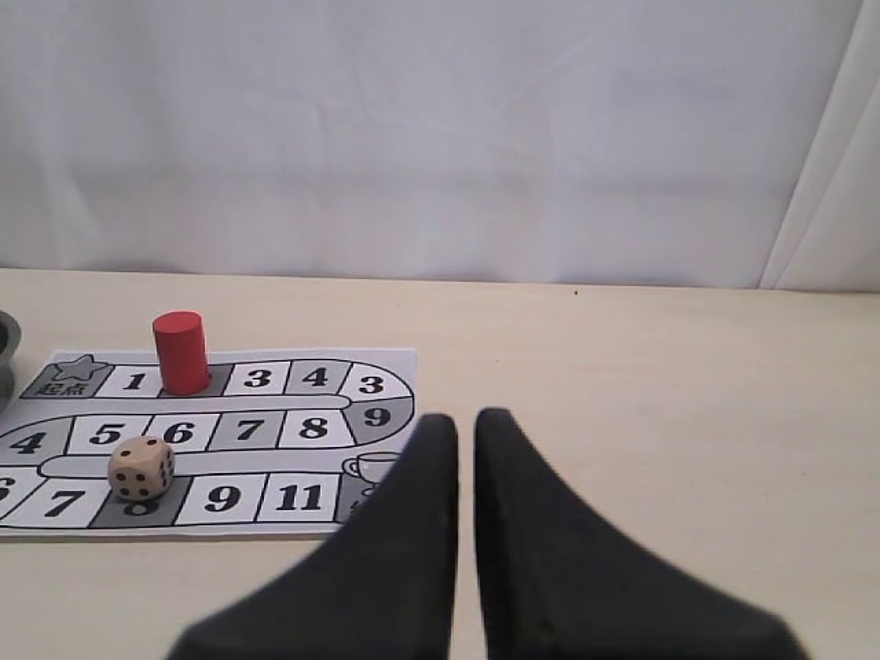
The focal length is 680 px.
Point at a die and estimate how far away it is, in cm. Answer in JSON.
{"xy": [142, 461], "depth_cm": 40.2}
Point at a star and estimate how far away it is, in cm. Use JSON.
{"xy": [80, 370], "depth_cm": 53.6}
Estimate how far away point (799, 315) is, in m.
0.67
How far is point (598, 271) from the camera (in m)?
0.72
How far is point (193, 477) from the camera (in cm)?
43.1
